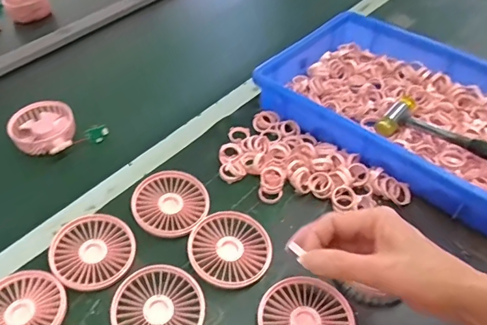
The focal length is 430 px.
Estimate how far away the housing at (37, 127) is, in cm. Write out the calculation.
Edge pixels: (6, 127), (75, 127)
Physical span ≈ 10.0 cm
Apparent span = 75 - 6 = 69 px
Distance = focal length · physical span / apparent span = 430 · 10.0 / 69 = 62.3 cm
